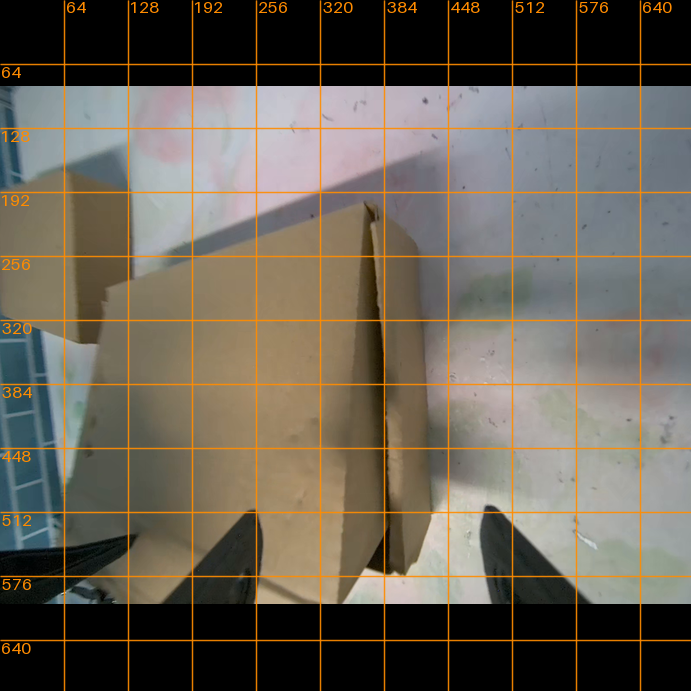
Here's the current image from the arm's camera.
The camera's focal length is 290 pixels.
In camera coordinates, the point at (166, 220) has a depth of 32 centimeters.
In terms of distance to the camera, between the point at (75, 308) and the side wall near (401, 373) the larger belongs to the point at (75, 308).
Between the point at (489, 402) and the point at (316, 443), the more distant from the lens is the point at (489, 402).
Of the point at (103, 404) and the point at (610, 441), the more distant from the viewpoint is the point at (103, 404).
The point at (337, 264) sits 14 centimeters from the camera.
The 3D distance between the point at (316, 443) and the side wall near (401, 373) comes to 5 centimeters.
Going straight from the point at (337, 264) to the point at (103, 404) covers 23 centimeters.
